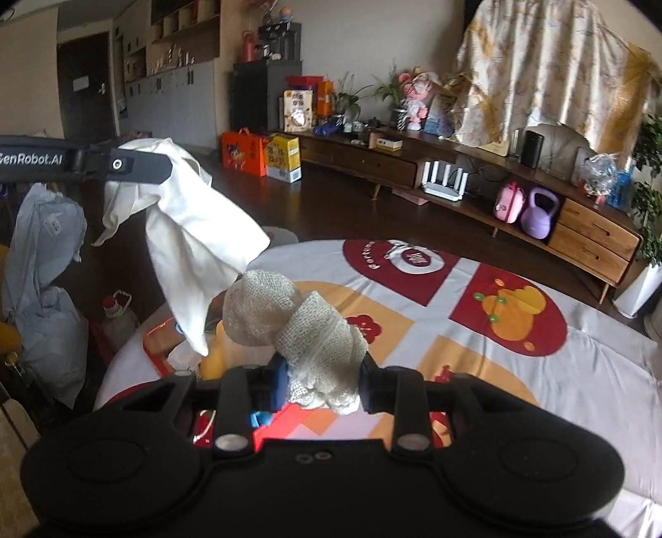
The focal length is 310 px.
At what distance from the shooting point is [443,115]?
160.4cm

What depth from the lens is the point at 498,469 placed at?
4.3cm

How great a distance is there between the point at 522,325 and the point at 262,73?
228.5 cm

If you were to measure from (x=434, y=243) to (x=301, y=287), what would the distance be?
4.158 ft

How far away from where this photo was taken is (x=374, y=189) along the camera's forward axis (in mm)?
1896

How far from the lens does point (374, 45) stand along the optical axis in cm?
162.7

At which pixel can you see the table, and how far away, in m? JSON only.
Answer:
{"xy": [579, 373], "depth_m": 0.349}

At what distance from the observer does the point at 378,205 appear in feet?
6.218

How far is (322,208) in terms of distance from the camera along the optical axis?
1825mm

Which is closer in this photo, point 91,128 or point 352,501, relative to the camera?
point 352,501

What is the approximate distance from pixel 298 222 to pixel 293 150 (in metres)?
0.647

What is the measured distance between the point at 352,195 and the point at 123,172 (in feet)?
6.383

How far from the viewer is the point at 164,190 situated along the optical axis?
0.539 feet

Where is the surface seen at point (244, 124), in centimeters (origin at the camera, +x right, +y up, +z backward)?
(-65.8, 129.7, -224.3)

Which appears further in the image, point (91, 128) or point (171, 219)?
point (91, 128)

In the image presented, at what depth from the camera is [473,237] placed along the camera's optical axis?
164.3 centimetres

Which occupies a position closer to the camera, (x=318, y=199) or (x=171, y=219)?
(x=171, y=219)

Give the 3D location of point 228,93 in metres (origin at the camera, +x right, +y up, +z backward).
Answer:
(-0.865, 1.703, -2.317)
